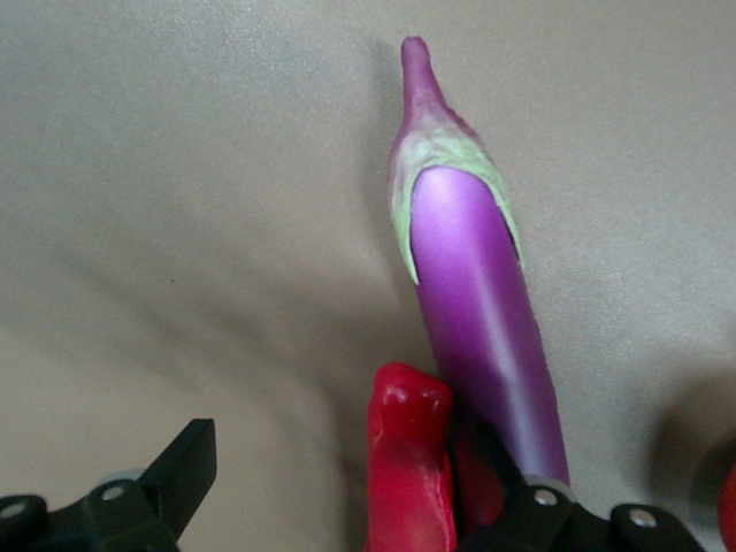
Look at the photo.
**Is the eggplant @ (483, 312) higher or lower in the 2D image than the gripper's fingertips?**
higher

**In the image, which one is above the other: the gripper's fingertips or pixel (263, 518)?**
the gripper's fingertips

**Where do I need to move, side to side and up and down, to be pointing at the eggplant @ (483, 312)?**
right 42 millimeters and up 56 millimeters

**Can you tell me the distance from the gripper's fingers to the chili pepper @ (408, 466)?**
37 millimeters

